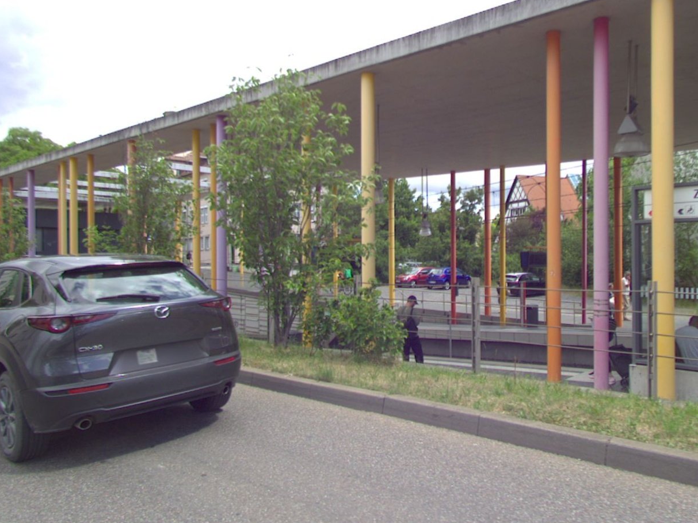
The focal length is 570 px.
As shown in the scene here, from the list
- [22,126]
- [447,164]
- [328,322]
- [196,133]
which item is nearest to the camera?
[328,322]

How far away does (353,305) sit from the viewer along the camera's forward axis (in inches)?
270

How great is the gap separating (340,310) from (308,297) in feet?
1.45

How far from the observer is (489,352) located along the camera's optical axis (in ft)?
71.3

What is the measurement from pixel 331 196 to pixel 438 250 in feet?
124

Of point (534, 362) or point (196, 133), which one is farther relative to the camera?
point (534, 362)

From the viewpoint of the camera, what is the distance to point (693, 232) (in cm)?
2862

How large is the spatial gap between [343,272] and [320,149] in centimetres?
198

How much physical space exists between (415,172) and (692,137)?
1215cm

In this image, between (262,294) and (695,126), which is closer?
(262,294)

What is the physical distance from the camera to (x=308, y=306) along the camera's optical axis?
8.85 metres

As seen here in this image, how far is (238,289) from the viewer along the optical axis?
443 centimetres

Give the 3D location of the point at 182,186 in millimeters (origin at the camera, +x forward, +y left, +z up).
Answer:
(11123, 3126, 1378)

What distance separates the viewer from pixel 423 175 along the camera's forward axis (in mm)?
27706

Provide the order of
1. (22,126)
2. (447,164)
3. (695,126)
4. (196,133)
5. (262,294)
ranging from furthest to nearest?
1. (22,126)
2. (447,164)
3. (196,133)
4. (695,126)
5. (262,294)

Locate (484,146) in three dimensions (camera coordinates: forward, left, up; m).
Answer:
(19.29, -4.66, 3.84)

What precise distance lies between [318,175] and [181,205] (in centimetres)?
374

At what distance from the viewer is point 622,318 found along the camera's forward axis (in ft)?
67.0

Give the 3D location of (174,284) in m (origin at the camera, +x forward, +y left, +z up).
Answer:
(4.00, 1.17, -0.15)

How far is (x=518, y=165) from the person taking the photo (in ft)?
77.3

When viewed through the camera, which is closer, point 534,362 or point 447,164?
point 534,362

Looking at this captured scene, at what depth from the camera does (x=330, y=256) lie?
808 centimetres

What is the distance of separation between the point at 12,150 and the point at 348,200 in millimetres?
80532
